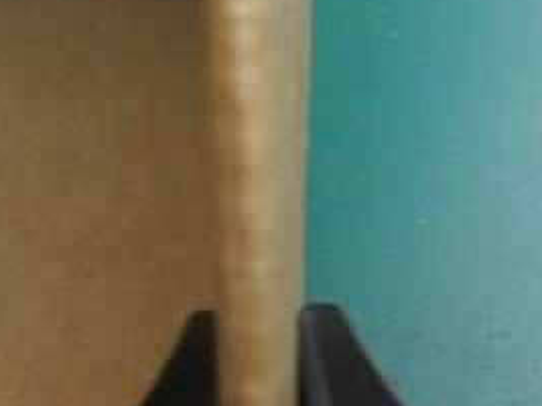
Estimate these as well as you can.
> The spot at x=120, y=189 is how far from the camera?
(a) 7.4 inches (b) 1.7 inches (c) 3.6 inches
a
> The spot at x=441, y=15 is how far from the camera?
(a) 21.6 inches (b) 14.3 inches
a
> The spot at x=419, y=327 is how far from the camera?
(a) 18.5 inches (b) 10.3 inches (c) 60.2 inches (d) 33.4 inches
a
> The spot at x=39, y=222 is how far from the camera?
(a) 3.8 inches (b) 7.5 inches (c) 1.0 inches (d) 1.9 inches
b
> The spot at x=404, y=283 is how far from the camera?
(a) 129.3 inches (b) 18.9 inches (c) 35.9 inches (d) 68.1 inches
b
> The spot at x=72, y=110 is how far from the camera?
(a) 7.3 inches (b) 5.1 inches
a
